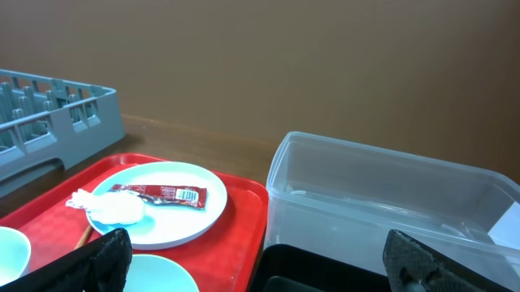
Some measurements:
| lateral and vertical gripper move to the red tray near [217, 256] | 1.9 inches left / 7.0 inches down. |
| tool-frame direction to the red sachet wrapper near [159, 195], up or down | Down. |
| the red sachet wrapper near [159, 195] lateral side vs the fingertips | Left. |
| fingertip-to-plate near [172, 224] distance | 11.0 inches. |
